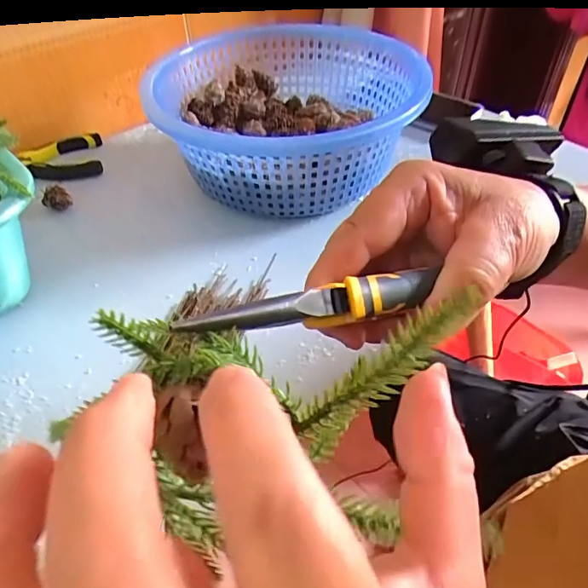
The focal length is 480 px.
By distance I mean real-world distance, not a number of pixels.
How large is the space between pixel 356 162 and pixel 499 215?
247 millimetres

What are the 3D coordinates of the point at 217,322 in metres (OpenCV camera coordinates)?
(-0.023, 0.009, 0.145)

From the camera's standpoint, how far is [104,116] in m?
0.62

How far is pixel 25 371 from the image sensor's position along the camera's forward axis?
354 mm

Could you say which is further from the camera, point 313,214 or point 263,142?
point 313,214

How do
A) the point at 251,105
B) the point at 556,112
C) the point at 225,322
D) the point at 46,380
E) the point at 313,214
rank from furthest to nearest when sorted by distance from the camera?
1. the point at 556,112
2. the point at 251,105
3. the point at 313,214
4. the point at 46,380
5. the point at 225,322

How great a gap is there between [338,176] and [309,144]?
59mm

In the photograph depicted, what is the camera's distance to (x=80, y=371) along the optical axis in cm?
35.4

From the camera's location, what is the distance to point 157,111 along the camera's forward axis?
429 mm

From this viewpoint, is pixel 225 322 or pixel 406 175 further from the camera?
pixel 406 175

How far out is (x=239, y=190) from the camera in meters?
0.45

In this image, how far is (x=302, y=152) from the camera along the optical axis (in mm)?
390

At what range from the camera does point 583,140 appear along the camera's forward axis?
3.620 feet

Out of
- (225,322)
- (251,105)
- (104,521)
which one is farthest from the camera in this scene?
(251,105)

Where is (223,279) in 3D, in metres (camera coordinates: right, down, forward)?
(-0.062, -0.012, 0.425)

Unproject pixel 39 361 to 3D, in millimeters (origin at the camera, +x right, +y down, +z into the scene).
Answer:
(-190, 50, 360)

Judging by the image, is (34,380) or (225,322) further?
(34,380)

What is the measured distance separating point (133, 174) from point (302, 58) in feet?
0.81

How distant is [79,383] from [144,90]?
0.915 feet

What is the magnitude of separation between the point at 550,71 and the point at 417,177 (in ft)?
5.21

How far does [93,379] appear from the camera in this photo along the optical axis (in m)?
0.35

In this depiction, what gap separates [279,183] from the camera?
42.8 centimetres
